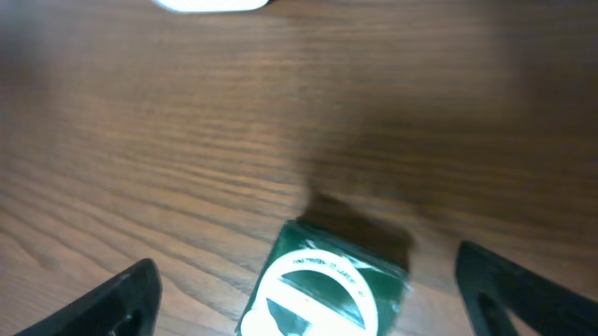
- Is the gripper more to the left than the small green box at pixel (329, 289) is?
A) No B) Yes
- B)
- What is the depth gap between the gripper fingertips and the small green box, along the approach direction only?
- 0.8 inches.
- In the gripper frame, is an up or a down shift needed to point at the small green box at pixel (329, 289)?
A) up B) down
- B)
